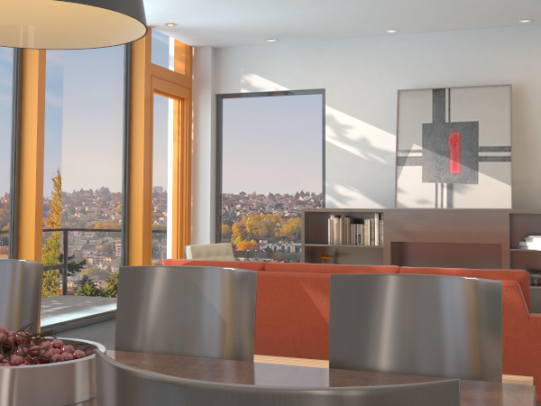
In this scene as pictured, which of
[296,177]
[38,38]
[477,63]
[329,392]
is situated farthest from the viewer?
[296,177]

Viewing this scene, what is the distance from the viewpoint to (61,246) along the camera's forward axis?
293 inches

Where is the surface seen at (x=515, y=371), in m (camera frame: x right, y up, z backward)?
(1.23, -0.85, -4.17)

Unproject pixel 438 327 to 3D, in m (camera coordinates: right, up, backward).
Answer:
(0.48, -0.35, -2.35)

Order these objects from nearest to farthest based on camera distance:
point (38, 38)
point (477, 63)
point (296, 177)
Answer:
point (38, 38), point (477, 63), point (296, 177)

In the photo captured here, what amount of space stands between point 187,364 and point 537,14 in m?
7.05

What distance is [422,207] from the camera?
869cm

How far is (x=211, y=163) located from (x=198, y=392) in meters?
8.94

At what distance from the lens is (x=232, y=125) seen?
9.88 m

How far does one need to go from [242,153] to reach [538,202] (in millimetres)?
3435

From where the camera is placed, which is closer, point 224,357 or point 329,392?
point 329,392

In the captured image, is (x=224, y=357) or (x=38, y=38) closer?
(x=38, y=38)

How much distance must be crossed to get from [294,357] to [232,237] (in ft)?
17.6

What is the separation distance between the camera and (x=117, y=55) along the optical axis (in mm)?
8410

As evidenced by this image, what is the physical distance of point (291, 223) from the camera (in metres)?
9.63

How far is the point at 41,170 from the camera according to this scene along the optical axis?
267 inches

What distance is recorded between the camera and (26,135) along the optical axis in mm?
6760

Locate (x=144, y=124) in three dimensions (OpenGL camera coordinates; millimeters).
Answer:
(-1366, 856, -8592)

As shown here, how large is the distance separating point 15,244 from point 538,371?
4394 mm

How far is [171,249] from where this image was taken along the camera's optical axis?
950cm

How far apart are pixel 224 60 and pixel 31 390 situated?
838cm

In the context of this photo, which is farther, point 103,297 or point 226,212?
point 226,212

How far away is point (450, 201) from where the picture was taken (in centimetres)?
861
